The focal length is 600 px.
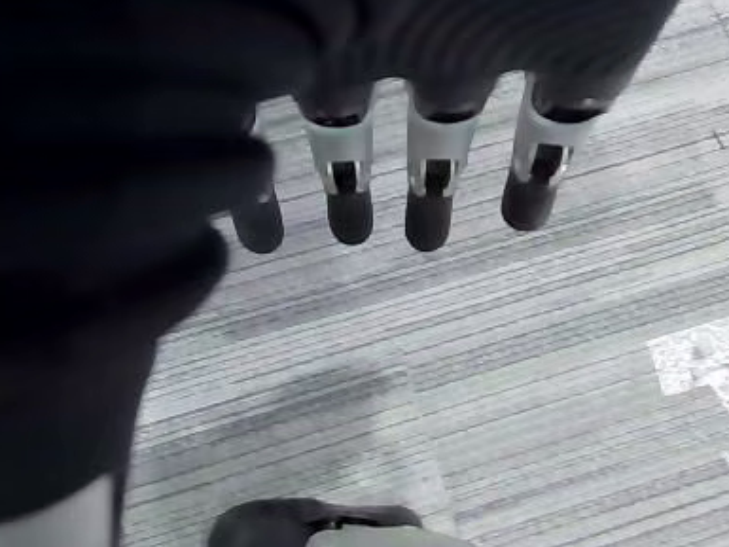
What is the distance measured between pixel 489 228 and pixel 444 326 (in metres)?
0.110

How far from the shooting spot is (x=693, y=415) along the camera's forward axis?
0.540 m

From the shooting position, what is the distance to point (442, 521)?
518 mm

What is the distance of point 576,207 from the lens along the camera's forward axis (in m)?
0.602

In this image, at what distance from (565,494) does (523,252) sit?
22.3 cm

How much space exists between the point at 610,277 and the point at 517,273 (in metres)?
0.089

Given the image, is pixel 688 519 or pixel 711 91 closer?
pixel 688 519

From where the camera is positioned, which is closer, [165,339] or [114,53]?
[114,53]

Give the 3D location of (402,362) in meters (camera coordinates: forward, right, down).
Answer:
(0.558, 0.035, 0.083)

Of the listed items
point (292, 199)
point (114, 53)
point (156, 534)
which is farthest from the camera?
point (292, 199)

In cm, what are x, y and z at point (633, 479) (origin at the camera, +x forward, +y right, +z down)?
(52.7, 23.4, 18.0)

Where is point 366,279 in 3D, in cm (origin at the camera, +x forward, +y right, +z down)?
(58.1, 0.2, 0.6)

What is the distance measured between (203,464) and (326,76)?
19.92 inches

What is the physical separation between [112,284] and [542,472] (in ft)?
1.765

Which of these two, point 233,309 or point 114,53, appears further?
point 233,309

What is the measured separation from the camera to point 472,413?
54.5 cm

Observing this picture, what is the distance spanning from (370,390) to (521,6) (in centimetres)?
49.4

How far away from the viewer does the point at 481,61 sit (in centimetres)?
9.4

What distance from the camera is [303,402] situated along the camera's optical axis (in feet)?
1.790

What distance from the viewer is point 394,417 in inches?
21.41

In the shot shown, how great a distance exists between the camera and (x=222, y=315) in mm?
572

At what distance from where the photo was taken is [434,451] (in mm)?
536

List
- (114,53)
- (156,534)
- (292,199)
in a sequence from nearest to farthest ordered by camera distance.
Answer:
(114,53) < (156,534) < (292,199)
